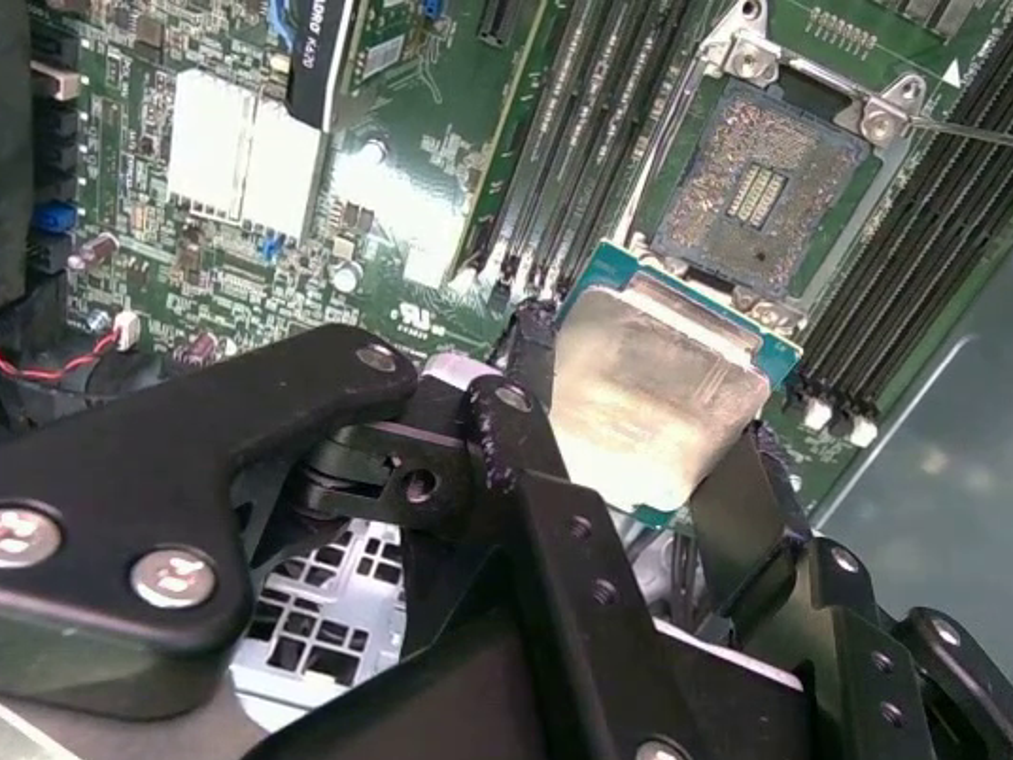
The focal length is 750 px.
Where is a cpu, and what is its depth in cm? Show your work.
Location: (658, 407)
Edge pixels: (555, 340), (732, 441)
Size in pixels = sqrt((732 - 555)^2 + (441 - 340)^2) = 204 px
Real size ≈ 4.1 cm
Distance from the camera = focal length * real size / size in pixels = 750 * 4.1 / 204 = 15.1 cm
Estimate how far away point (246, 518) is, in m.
0.085
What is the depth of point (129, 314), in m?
0.277
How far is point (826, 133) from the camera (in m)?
0.234
